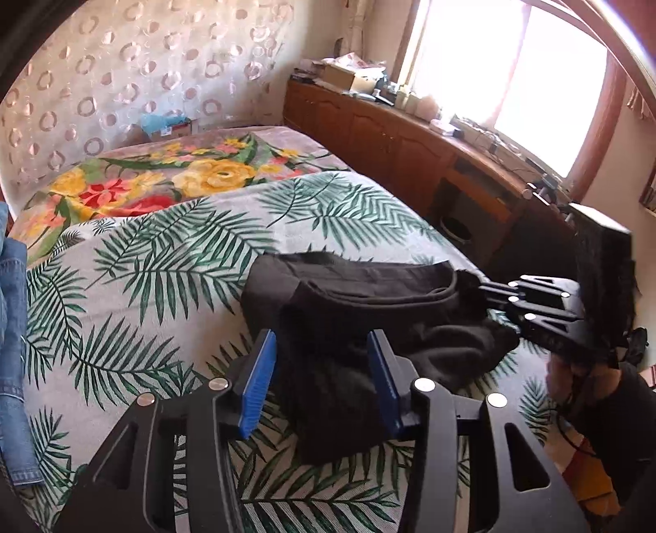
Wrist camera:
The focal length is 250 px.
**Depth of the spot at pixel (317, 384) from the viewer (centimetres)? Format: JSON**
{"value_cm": 14.2}

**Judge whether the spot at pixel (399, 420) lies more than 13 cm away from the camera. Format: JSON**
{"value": false}

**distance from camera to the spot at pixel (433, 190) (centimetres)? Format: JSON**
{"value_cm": 115.0}

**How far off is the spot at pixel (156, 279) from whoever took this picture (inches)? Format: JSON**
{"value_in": 7.3}

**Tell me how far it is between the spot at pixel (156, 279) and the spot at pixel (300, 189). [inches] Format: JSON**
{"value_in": 8.4}

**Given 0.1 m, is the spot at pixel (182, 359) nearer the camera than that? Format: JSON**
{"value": false}

